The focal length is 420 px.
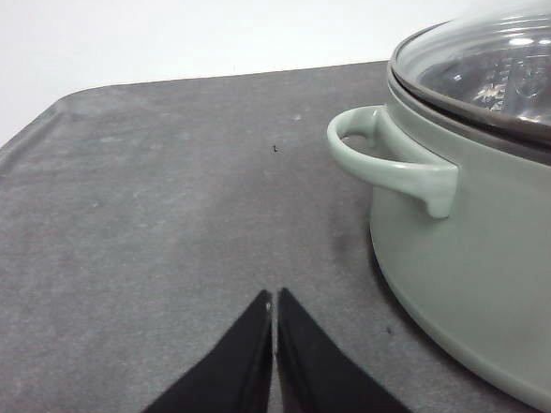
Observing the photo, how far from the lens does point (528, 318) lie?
0.562ft

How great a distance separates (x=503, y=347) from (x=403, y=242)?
6.5 cm

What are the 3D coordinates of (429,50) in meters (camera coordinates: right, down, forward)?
(0.099, -0.100, 0.272)

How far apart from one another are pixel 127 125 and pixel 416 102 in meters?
0.488

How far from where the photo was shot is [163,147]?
0.518 metres

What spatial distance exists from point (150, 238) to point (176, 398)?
0.307m

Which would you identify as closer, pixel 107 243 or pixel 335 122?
pixel 335 122

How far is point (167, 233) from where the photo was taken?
1.216 ft

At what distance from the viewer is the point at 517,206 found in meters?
0.155

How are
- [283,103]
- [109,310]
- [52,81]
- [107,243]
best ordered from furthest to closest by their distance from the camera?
1. [52,81]
2. [283,103]
3. [107,243]
4. [109,310]

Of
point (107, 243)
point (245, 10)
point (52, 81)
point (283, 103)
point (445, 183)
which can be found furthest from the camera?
point (52, 81)

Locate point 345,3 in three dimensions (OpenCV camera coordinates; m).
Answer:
(0.110, -0.320, 0.666)

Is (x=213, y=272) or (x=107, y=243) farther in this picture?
(x=107, y=243)

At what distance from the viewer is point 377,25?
686mm

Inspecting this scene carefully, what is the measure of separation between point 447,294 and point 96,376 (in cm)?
20.5

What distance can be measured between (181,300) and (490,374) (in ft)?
0.643

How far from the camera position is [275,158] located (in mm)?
467

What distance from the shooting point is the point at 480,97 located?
0.998 feet

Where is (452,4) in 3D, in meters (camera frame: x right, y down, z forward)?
(0.279, -0.321, 0.672)

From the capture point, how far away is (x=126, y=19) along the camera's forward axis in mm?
670

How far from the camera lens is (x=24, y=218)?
413 millimetres

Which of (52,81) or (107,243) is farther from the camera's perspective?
(52,81)

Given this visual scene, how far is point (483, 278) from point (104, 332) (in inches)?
9.17
